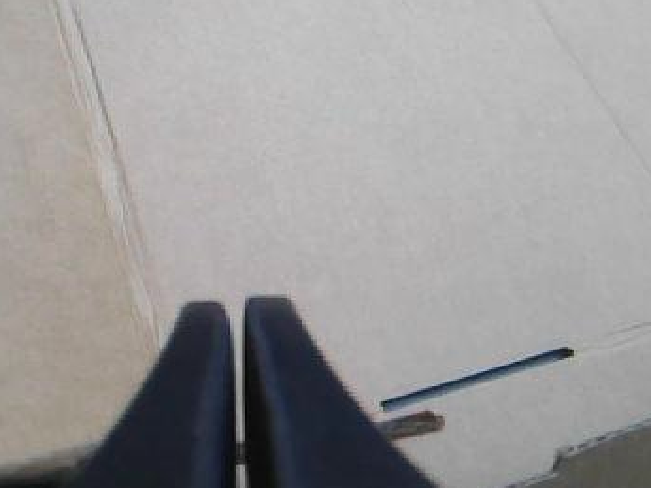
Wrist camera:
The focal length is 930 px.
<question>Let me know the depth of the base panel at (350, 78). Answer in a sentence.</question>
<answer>The camera sees the base panel at (350, 78) at a depth of 0.326 m.</answer>
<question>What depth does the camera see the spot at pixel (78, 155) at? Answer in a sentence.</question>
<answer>The spot at pixel (78, 155) is at a depth of 0.292 m.</answer>
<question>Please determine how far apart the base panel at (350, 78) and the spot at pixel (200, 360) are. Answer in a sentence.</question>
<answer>The distance separating the base panel at (350, 78) and the spot at pixel (200, 360) is roughly 0.238 m.</answer>
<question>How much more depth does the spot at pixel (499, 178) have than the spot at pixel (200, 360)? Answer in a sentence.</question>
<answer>The spot at pixel (499, 178) is more remote from the camera than the spot at pixel (200, 360) by 0.215 m.</answer>
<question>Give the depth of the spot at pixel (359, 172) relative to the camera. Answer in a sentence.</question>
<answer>The spot at pixel (359, 172) appears at a camera distance of 0.307 m.</answer>
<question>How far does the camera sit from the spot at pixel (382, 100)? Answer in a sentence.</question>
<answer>The image puts the spot at pixel (382, 100) at a depth of 0.323 m.</answer>
